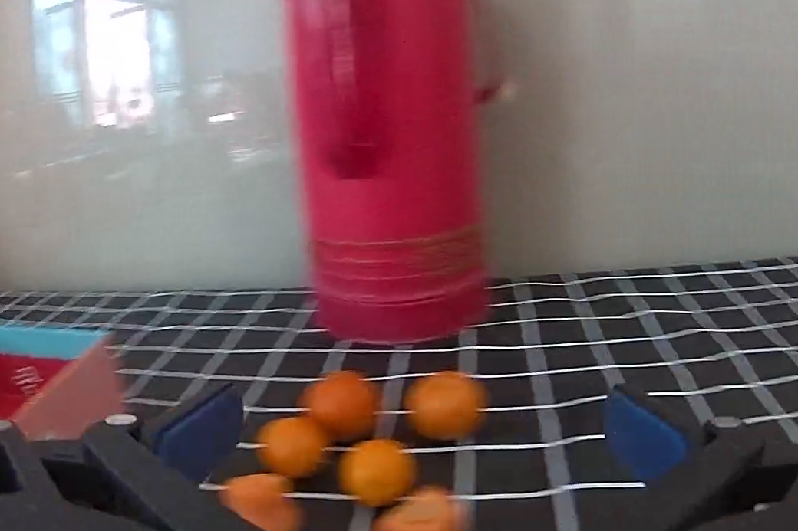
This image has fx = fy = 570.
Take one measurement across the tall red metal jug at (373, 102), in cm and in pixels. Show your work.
Real size: about 12.7 cm
Edge pixels: (294, 106), (474, 98)
Size in the image = sqrt((474 - 294)^2 + (106 - 98)^2) = 180 px
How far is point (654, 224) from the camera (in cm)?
51.6
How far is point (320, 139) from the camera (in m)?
0.356
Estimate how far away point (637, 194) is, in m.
0.510
